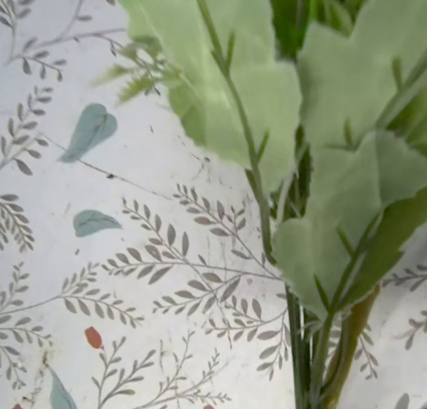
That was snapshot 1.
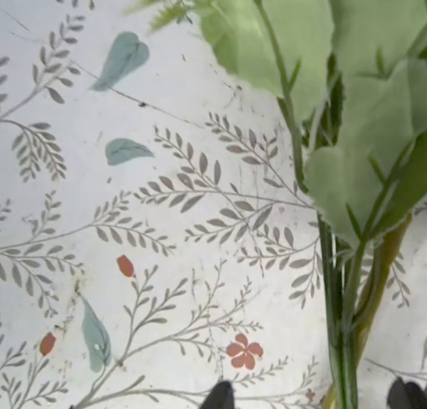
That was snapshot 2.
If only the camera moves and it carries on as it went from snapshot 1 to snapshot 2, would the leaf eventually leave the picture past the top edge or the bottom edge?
the top edge
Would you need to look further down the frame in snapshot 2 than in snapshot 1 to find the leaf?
no
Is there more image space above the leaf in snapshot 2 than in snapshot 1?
no
